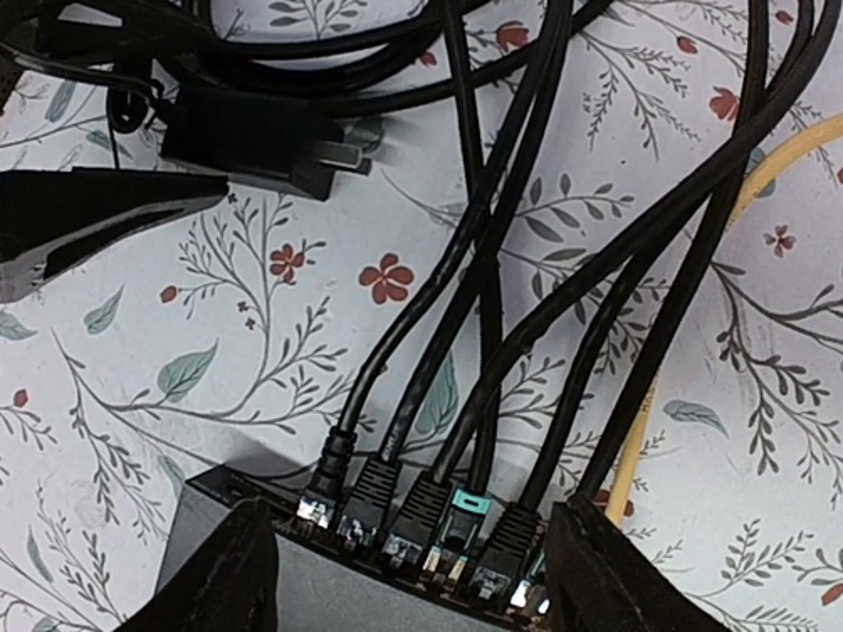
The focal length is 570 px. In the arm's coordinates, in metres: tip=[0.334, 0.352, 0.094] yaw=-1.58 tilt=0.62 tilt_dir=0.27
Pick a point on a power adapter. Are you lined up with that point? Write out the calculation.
Power adapter: pixel (269, 142)
Going straight down, the gripper lands at: (455, 447)
Offset right in the picture ≈ -0.053 m
Offset up in the picture ≈ 0.092 m
Picture right, in the arm's axes = (cos(yaw), sin(yaw)) = (cos(-1.58), sin(-1.58)) = (-0.009, -1.000)
Picture up, in the arm's axes = (-sin(yaw), cos(yaw)) = (1.000, -0.009)
Move = offset right · picture right + offset up · picture up = -0.053 · (-0.009, -1.000) + 0.092 · (1.000, -0.009) = (0.092, 0.052) m
New position = tip + move = (0.334, 0.352) + (0.092, 0.052) = (0.426, 0.404) m
Length of the move = √(0.092² + 0.052²) = 0.106 m
Lined up (within 0.02 m)? 0.106 ≥ 0.02, so no
